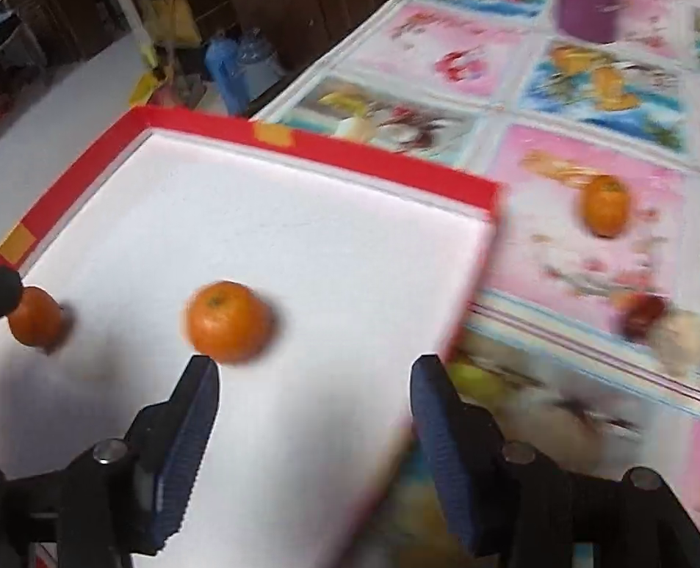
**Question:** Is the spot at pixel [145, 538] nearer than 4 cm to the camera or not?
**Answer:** no

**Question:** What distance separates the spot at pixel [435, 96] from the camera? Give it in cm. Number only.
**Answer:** 30.1

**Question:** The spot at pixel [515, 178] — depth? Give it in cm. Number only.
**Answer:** 24.4

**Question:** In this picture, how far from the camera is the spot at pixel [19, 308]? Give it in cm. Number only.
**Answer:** 19.3

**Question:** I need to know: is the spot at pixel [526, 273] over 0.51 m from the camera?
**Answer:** no

